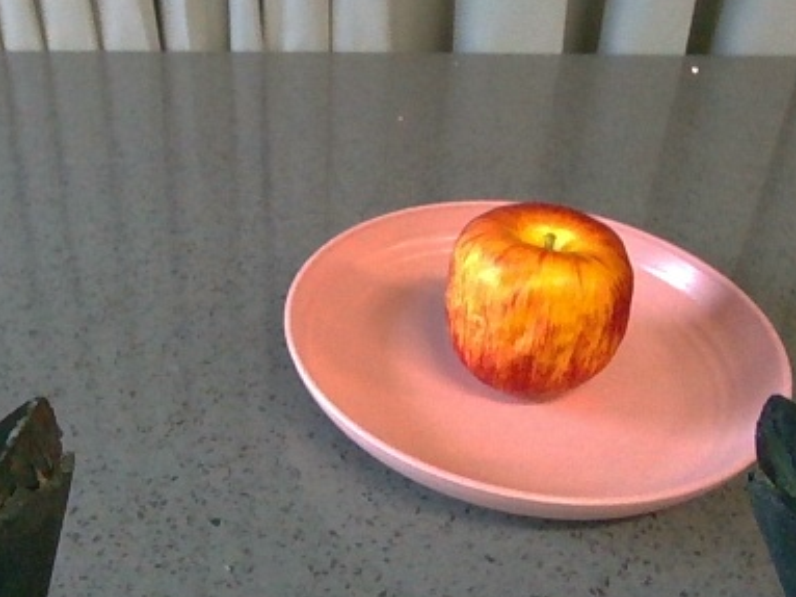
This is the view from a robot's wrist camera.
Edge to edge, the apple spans 66 millimetres.
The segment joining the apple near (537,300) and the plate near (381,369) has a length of 79 millimetres.
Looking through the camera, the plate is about 340 millimetres away.
